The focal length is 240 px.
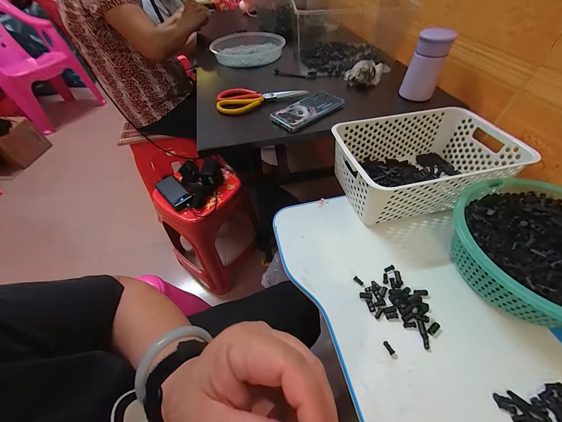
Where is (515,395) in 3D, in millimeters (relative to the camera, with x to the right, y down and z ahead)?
(280, 220, 282)

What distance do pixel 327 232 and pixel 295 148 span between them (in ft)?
1.13

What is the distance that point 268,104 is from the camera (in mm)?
572

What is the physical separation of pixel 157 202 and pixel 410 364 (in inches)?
32.91

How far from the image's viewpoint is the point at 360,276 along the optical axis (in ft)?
1.26

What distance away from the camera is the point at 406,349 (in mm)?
318

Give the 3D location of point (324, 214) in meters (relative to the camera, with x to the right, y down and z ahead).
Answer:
(0.087, 0.006, 0.477)

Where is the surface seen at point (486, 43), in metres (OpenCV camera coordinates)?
(0.424, -0.347, 0.489)

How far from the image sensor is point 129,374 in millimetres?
226

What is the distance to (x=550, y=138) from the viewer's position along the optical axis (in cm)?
41.6

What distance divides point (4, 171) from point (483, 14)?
2996 millimetres

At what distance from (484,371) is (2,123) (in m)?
3.07

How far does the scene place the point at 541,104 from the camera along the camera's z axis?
42.0 centimetres

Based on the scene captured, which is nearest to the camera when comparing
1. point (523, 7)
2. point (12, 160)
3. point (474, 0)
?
point (523, 7)

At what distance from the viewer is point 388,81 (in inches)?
26.18

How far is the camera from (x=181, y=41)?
0.80 meters

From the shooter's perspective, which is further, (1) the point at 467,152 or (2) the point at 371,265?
(1) the point at 467,152

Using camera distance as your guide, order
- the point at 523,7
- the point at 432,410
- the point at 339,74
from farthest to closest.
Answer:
the point at 339,74 > the point at 523,7 > the point at 432,410

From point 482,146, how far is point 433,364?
0.44 m

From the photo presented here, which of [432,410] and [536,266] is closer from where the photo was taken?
[432,410]

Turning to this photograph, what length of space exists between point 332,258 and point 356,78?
485 mm

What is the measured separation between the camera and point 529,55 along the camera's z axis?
16.62 inches
